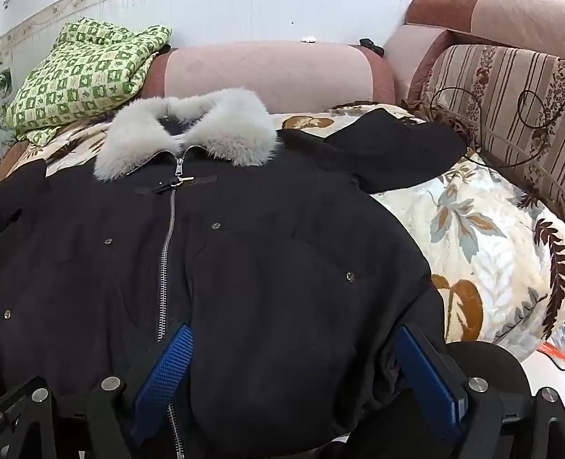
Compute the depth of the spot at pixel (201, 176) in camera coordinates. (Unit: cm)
41.3 centimetres
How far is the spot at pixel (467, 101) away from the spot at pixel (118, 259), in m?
0.842 metres
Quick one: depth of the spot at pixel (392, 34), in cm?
90.1 centimetres
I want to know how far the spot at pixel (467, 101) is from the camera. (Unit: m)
0.595 metres
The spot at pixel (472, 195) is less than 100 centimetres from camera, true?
Yes
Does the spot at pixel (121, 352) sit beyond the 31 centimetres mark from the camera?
No
